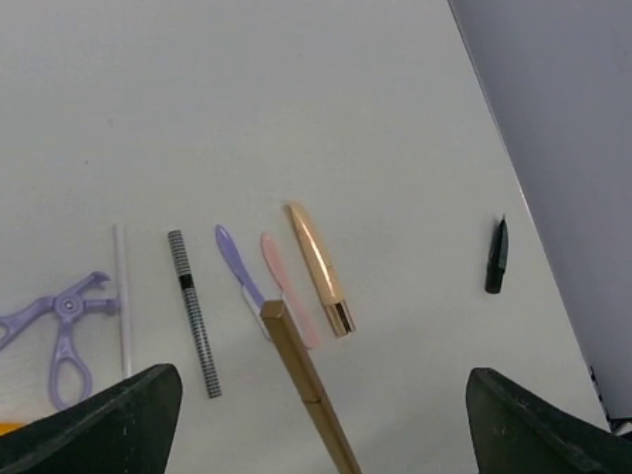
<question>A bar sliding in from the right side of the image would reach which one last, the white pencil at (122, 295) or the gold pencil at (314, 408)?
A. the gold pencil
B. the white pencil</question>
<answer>B</answer>
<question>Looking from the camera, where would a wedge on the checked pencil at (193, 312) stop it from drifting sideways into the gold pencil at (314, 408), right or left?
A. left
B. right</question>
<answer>B</answer>
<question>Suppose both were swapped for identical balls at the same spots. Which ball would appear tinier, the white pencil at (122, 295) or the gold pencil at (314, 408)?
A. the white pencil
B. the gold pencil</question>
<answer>A</answer>
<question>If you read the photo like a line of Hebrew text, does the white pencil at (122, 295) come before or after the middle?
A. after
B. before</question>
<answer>A</answer>
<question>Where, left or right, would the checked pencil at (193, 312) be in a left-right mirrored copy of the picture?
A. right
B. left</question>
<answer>A</answer>
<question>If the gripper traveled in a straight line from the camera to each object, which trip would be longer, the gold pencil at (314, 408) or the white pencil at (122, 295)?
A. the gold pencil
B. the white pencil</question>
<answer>B</answer>
